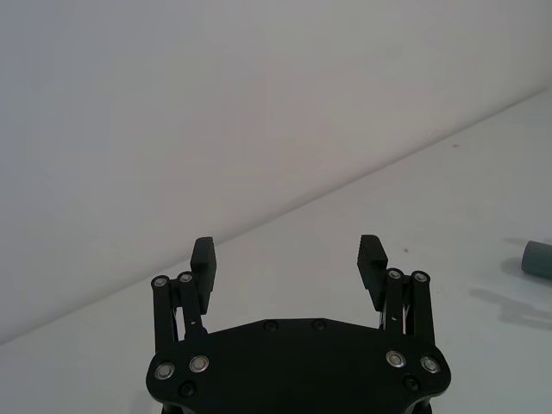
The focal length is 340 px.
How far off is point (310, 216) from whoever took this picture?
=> 41.8 cm
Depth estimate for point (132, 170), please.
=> 34.6 cm
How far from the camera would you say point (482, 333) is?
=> 25.1 cm
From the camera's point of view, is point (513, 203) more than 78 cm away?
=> nope
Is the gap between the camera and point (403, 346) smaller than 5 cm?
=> nope
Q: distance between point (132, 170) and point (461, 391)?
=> 33.5 cm
